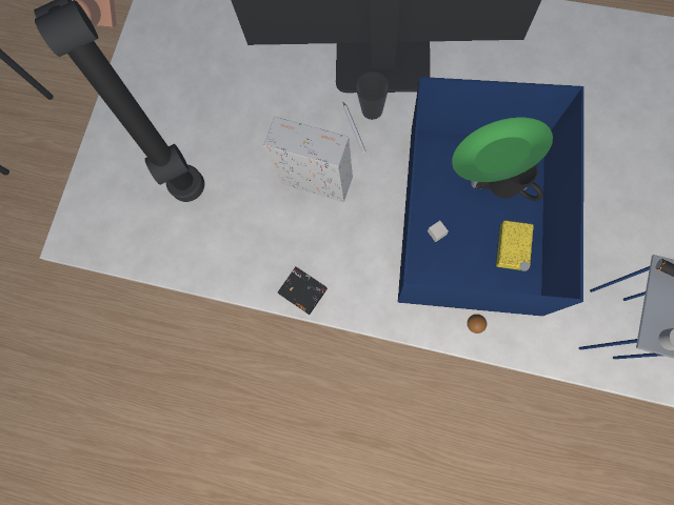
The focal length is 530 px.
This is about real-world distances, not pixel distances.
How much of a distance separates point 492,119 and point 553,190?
0.196 meters

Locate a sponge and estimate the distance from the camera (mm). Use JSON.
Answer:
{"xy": [514, 244], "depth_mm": 1106}

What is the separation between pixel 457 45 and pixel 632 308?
70.4 cm

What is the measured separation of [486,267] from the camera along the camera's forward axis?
1135 millimetres

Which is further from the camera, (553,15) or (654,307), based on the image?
(553,15)

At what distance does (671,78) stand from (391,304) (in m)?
0.818

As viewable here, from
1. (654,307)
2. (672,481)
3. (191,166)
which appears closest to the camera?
(654,307)

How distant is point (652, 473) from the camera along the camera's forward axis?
73.03 inches

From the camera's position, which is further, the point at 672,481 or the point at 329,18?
the point at 672,481

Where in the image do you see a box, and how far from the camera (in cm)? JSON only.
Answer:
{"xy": [302, 290], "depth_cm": 112.4}

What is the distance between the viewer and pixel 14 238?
2209 millimetres

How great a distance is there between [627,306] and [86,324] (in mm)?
1883

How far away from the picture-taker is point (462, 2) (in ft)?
3.472

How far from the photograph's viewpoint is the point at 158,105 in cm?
127.6

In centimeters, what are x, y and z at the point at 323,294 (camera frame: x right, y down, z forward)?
(-2.8, 8.9, 114.5)

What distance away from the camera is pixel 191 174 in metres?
1.190

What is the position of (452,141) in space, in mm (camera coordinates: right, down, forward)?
(260, -250, 1204)

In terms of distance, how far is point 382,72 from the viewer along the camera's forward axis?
1.247 meters

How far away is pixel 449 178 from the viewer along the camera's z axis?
3.888ft

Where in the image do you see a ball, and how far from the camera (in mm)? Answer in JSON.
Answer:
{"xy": [476, 323], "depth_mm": 1074}

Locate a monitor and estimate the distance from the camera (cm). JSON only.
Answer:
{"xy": [382, 31], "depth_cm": 110.9}
